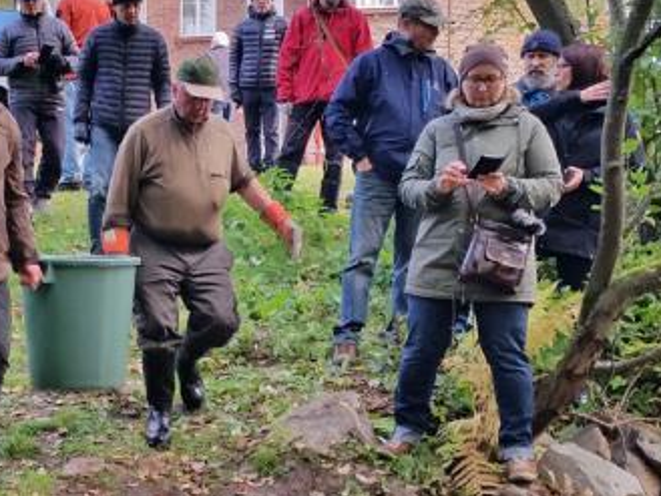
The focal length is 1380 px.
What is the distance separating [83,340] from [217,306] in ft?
3.56

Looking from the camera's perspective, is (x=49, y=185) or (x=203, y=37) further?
(x=203, y=37)

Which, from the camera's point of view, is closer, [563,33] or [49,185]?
[563,33]

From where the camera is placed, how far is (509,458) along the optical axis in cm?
726

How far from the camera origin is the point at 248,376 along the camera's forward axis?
8.88 metres

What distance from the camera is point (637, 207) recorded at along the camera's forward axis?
24.9 feet

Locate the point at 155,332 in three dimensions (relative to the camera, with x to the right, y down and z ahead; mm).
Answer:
(-930, 450, 7332)

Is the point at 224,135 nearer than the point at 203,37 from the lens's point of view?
Yes

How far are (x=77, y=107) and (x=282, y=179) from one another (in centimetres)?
239

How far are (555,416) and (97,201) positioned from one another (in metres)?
4.20

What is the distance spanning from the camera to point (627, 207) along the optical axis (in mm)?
8090

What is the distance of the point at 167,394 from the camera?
7.53 m

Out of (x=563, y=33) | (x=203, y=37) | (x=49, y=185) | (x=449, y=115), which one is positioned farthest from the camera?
(x=203, y=37)

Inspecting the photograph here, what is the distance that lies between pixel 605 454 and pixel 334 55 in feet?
17.1

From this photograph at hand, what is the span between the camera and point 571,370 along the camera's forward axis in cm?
742

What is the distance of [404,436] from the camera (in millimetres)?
7466

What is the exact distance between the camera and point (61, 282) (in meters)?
7.84

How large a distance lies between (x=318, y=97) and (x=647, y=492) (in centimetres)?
548

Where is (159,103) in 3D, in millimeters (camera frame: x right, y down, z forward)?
(-1349, -1146, 10923)

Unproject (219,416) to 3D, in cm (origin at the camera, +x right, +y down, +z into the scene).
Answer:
(-64, 99, 806)

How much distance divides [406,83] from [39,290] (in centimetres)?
263

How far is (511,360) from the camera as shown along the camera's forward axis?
704 cm

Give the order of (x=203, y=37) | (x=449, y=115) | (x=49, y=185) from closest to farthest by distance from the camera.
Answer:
(x=449, y=115) → (x=49, y=185) → (x=203, y=37)
